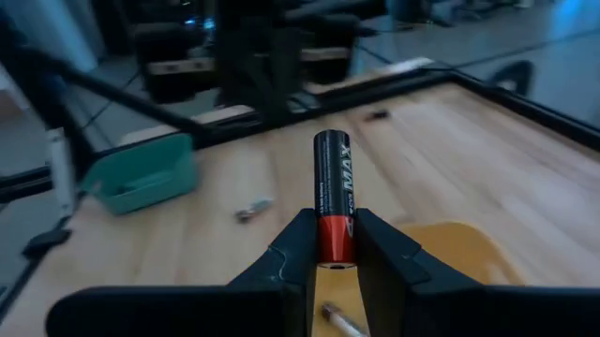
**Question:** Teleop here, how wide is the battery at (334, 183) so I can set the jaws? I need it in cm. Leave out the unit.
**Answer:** 1.3

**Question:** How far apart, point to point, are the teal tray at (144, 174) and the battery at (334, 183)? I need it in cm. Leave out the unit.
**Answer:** 49.7

